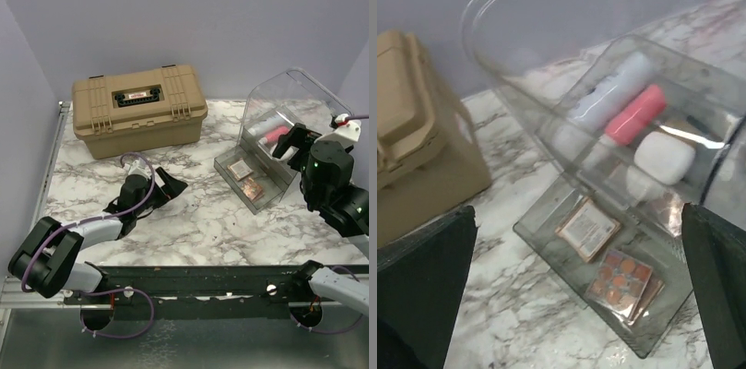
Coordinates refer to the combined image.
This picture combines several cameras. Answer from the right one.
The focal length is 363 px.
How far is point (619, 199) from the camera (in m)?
0.38
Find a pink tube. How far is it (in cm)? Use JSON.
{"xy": [634, 113], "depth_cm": 42.7}
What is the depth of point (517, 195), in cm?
59.3
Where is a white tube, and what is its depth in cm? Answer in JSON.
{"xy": [609, 90], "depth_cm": 43.6}
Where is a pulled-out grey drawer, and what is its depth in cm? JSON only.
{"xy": [541, 221], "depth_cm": 55.7}
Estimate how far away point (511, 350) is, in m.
0.48
